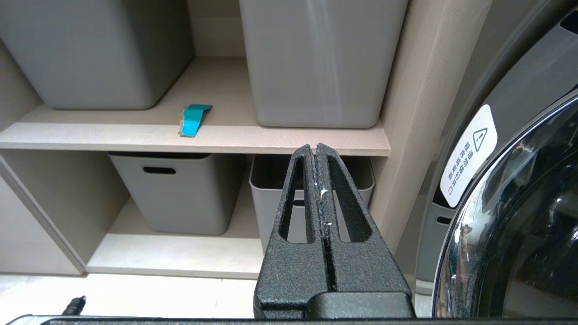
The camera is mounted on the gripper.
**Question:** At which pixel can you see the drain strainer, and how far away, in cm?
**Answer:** I can't see the drain strainer here.

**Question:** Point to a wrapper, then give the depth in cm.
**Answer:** (193,119), 55.7 cm

